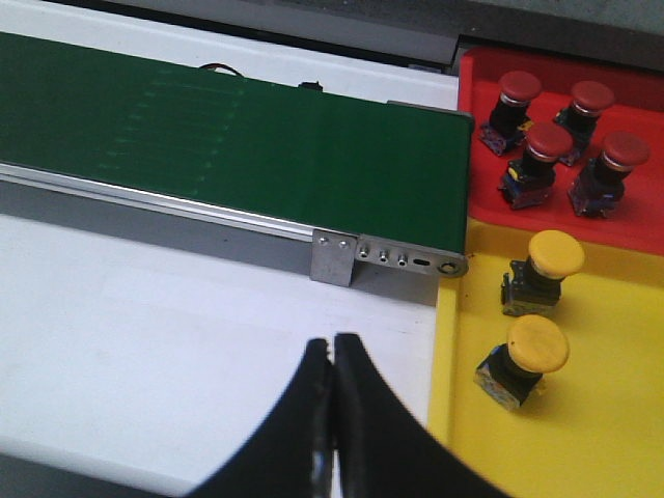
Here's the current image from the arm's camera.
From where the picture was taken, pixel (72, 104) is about 429 mm away.
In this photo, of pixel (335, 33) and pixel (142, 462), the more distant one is pixel (335, 33).
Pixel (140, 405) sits 359 mm from the camera.
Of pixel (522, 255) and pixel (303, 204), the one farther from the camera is pixel (522, 255).
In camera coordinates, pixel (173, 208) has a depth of 382 mm.
